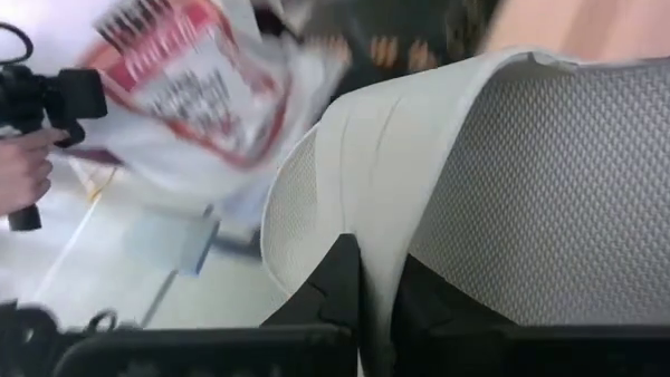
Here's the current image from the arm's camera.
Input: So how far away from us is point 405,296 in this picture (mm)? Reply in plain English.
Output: The camera is 70 mm from point 405,296.
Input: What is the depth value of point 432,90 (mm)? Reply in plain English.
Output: About 95 mm from the camera.
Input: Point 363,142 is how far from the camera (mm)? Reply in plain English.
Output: The depth is 118 mm.
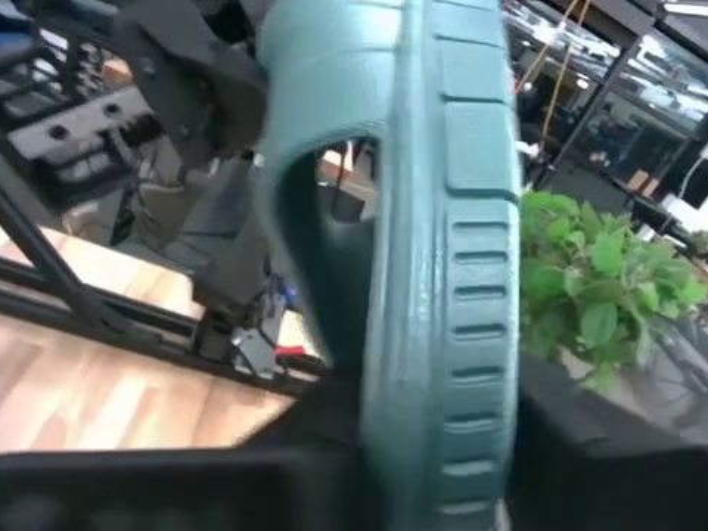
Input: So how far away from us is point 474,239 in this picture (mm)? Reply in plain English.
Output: The camera is 68 mm from point 474,239.
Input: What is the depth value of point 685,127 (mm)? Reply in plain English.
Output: About 4342 mm from the camera.
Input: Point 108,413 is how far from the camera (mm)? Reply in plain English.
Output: The depth is 547 mm.
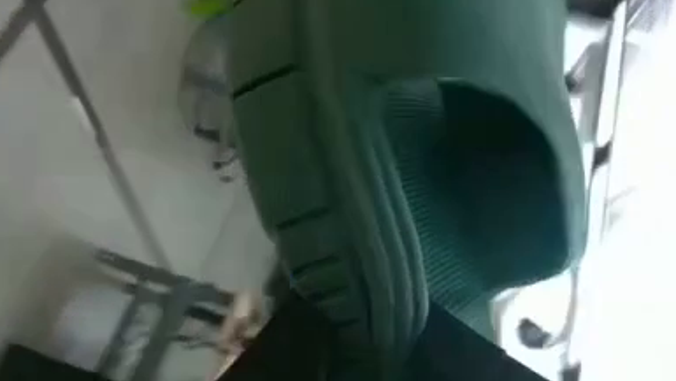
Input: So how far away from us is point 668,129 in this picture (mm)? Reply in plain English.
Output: The camera is 3004 mm from point 668,129.
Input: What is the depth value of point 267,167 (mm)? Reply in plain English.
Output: About 93 mm from the camera.
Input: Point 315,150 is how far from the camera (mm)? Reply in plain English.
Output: The depth is 90 mm.
